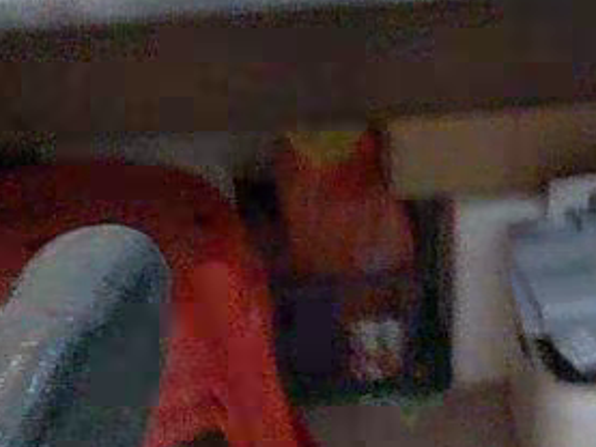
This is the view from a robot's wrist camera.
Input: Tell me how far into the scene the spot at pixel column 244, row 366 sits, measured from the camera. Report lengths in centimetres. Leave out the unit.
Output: 67
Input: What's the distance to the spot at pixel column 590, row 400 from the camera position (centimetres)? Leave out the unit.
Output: 88
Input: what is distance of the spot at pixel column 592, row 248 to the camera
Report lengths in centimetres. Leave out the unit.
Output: 95
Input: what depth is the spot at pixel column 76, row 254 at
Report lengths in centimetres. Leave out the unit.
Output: 9
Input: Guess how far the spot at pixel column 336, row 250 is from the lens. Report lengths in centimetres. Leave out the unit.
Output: 107
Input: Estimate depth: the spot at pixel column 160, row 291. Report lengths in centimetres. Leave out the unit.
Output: 10
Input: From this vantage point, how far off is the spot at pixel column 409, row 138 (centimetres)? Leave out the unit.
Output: 96
